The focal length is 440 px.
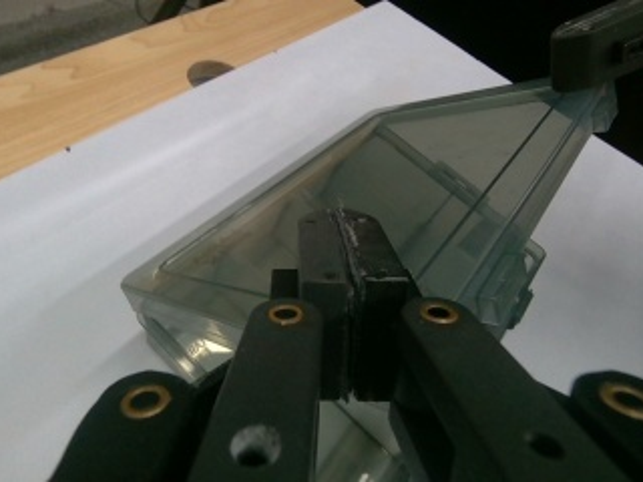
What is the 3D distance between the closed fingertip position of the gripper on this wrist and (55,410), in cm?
15.3

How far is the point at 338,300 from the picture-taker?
0.264 ft

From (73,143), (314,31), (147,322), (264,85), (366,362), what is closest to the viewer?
(366,362)

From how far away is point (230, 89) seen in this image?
0.332 metres

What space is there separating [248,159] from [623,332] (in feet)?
0.929

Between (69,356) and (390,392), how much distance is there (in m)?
0.170

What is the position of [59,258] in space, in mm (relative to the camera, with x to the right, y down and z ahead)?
(-137, 9, 217)

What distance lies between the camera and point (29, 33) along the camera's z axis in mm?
1282

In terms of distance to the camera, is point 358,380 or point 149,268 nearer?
point 358,380

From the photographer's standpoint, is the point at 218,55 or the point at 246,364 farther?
the point at 218,55

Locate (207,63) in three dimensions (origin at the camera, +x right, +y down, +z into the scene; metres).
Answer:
(-0.100, -0.157, 0.377)

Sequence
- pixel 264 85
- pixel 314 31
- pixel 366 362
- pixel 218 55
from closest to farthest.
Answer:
pixel 366 362 → pixel 264 85 → pixel 218 55 → pixel 314 31

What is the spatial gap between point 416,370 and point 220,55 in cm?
38.7

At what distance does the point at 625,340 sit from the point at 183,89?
0.373 meters

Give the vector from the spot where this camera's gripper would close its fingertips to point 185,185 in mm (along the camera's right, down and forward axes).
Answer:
(-87, -37, 157)

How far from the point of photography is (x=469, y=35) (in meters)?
0.562

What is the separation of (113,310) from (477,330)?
191 mm

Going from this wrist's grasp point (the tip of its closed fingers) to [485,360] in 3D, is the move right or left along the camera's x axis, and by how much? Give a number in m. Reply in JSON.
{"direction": "right", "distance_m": 0.022}

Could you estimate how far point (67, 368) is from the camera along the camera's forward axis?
7.48 inches

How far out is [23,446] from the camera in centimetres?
16.9

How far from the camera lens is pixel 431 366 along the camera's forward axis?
64 millimetres

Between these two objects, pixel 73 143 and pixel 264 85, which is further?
pixel 264 85

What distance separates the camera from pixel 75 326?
0.201 m

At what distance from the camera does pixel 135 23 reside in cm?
145.7

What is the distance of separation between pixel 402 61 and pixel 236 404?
43.2 centimetres

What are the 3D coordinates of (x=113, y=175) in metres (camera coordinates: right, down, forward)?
(-0.126, -0.040, 0.256)

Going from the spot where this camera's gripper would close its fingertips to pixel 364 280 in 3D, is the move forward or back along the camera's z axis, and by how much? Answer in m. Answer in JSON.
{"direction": "back", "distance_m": 0.032}
